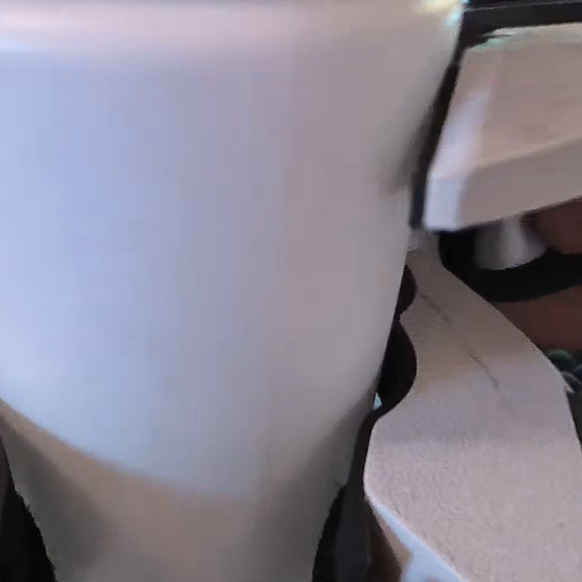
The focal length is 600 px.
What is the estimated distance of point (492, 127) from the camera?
0.222 ft

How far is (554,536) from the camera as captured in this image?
0.073 metres

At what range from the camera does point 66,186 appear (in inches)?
2.29

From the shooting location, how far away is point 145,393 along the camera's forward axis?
0.236 feet

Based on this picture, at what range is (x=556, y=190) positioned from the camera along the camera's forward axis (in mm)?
70

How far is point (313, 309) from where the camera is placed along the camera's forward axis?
2.88 inches

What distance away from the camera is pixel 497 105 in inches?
2.75
